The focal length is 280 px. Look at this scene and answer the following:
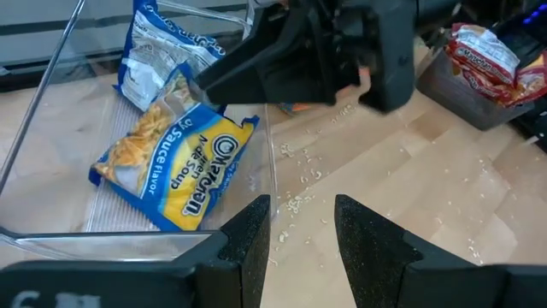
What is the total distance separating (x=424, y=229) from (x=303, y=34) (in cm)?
31.0

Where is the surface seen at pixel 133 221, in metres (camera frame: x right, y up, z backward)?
(-0.128, -0.058, -0.247)

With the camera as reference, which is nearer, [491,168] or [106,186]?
[106,186]

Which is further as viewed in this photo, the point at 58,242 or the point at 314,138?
the point at 314,138

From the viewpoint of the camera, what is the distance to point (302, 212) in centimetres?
31.0

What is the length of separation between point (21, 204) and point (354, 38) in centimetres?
28.3

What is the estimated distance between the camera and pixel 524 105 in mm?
491

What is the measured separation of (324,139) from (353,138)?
51mm

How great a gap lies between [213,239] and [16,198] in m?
0.254

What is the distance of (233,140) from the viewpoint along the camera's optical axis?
239 millimetres

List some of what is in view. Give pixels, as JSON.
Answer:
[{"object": "clear bin", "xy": [51, 111]}]

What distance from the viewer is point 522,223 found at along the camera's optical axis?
1.418 feet

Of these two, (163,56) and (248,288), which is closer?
(248,288)

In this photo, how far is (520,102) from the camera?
486 mm

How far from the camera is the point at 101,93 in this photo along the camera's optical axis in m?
0.304

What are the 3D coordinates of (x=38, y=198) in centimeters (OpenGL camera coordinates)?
(-20.1, -3.5, -23.1)

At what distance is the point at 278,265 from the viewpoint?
26.9 centimetres

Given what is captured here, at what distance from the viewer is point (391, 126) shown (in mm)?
452
